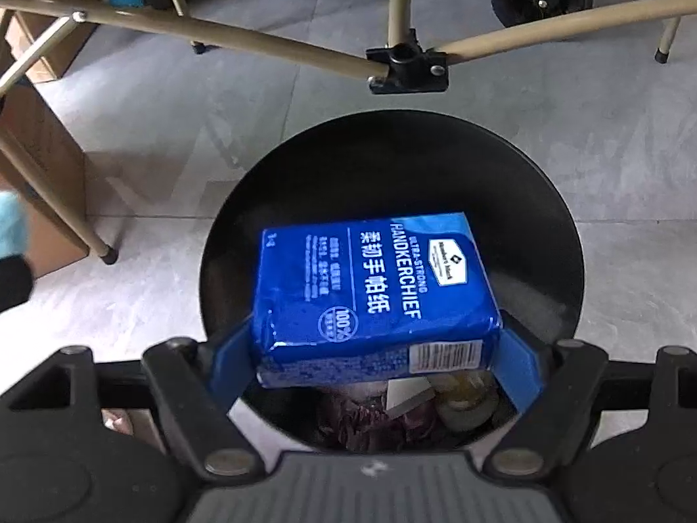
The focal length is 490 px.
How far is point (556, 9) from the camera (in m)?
0.716
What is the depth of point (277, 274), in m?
0.139
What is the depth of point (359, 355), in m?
0.122
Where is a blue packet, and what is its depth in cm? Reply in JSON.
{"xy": [376, 299], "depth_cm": 13.0}
